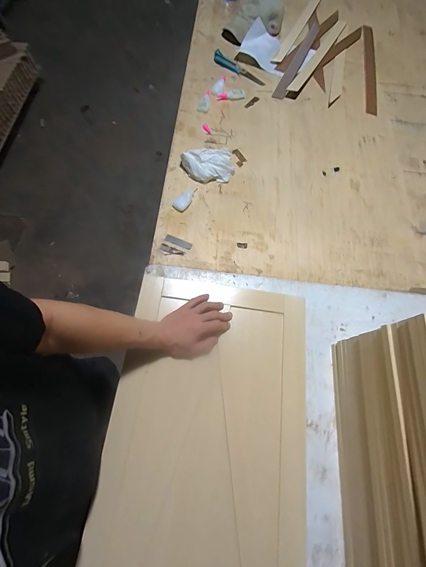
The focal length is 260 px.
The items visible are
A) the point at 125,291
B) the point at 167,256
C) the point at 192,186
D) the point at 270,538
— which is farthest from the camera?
the point at 125,291

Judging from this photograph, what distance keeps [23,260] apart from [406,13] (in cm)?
233.1

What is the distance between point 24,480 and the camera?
0.262 m

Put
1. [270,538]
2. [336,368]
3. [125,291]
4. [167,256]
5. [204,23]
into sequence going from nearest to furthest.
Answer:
1. [270,538]
2. [336,368]
3. [167,256]
4. [204,23]
5. [125,291]

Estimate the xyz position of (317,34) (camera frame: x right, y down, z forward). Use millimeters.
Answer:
(438, -1045, 1092)

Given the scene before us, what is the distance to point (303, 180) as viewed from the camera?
0.830m

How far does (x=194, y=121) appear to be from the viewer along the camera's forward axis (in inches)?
35.73

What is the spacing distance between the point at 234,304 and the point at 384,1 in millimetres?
1726

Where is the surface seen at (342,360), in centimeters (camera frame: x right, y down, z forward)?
(28.7, 17.2, 59.1)

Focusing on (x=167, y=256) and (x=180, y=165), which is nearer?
(x=167, y=256)

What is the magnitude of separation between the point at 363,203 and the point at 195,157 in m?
0.539

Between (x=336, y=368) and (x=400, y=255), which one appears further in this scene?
(x=400, y=255)

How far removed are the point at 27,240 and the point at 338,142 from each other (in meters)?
1.774

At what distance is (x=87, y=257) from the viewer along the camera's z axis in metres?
1.577

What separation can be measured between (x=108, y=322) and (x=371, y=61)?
1411 mm

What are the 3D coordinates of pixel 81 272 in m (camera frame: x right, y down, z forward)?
(-0.761, -0.062, 1.474)

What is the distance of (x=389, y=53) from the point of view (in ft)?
3.631

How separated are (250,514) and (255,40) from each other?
150.9 centimetres

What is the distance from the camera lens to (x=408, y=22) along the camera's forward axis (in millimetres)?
1196

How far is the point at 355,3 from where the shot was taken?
1.196 meters

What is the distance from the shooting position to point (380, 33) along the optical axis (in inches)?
45.26

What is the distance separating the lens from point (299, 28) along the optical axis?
1111mm

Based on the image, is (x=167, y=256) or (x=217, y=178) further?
(x=217, y=178)
